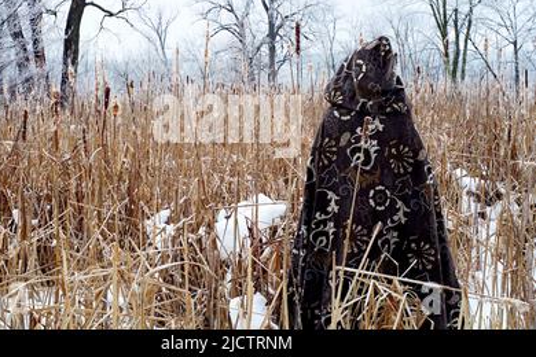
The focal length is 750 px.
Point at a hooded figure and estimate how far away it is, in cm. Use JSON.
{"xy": [371, 199], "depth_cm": 375.8}
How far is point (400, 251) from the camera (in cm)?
378.7
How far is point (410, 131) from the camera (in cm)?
375.3
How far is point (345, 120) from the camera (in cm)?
375.6
